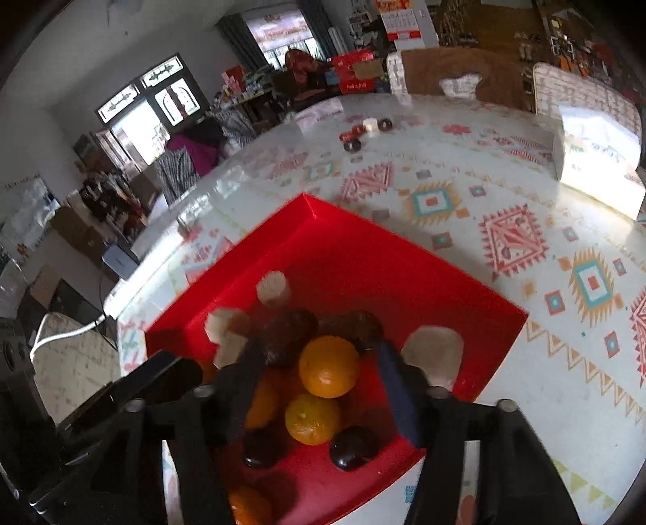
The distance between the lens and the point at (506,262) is 157mm.
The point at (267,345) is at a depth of 160mm.
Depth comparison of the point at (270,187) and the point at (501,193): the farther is the point at (270,187).
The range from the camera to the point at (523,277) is 144mm.
